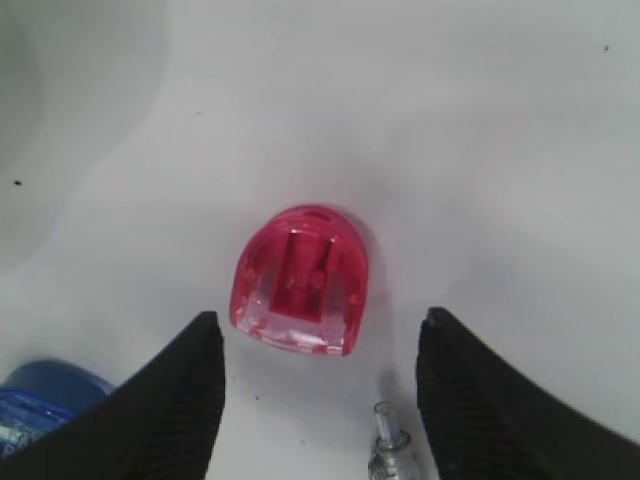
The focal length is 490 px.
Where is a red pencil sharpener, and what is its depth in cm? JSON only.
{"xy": [298, 295], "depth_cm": 13.4}
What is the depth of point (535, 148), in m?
0.13
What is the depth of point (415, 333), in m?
0.15
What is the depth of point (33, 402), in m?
0.15
